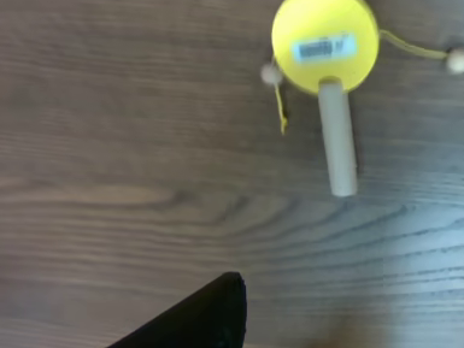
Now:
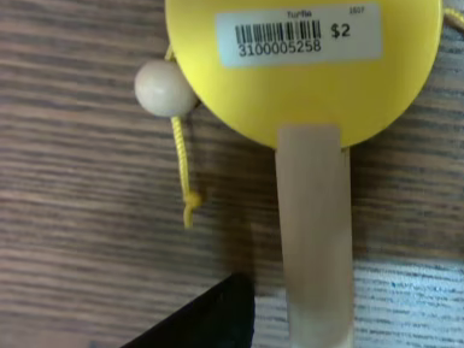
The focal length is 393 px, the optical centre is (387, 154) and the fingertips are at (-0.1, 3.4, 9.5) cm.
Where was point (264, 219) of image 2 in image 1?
[314, 129]
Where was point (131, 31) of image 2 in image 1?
[255, 50]
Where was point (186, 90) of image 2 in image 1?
[280, 73]
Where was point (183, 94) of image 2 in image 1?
[279, 75]
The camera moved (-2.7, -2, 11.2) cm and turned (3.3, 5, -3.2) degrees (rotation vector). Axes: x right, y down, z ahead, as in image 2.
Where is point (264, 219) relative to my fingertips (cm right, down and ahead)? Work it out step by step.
Same point in image 1: (314, 129)
Lens distortion: small
Corrected for the turn = (314, 129) rotated by (-3.3, -5, 3.2) degrees = (279, 146)
Parallax in y = 146 - 219 = -73 px
Pixels from centre = 146 - 154 = -8 px
Depth = (focal length · move down - pixels from centre · move ahead) / parallax = (393 · (-2) - (-8) · 11.2) / (-73) = (-786 - (-89.6)) / (-73) = -696.4 / (-73) = 9.5 cm
Right of the camera = (x - centre x) · depth / focal length = (264 - 387) · 9.5 / 393 = -3.0 cm
Down from the camera = (y - centre y) · depth / focal length = (219 - 154) · 9.5 / 393 = 1.6 cm
Offset = (right, down, depth) - fingertips = (-3.0, 1.6, 9.5) - (-0.1, 3.4, 9.5) = (-2.9, -1.8, 0.0) cm
Between the fingers? maybe
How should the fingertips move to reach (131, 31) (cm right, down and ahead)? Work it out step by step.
Same point in image 1: (255, 50)
Lens distortion: small
Corrected for the turn = (255, 50) rotated by (-3.3, -5, 3.2) degrees = (223, 63)
Parallax in x = 223 - 131 = 92 px
Pixels from centre = 223 - 387 = -164 px
Depth = (focal length · move right - pixels from centre · move ahead) / parallax = (393 · (-2.7) - (-164) · 11.2) / 92 = (-1061.1 - (-1836.8)) / 92 = 775.7 / 92 = 8.4 cm
Right of the camera = (x - centre x) · depth / focal length = (131 - 387) · 8.4 / 393 = -5.5 cm
Down from the camera = (y - centre y) · depth / focal length = (31 - 154) · 8.4 / 393 = -2.6 cm
Offset = (right, down, depth) - fingertips = (-5.5, -2.6, 8.4) - (-0.1, 3.4, 9.5) = (-5.4, -6.0, -1.1) cm
Between the fingers? no
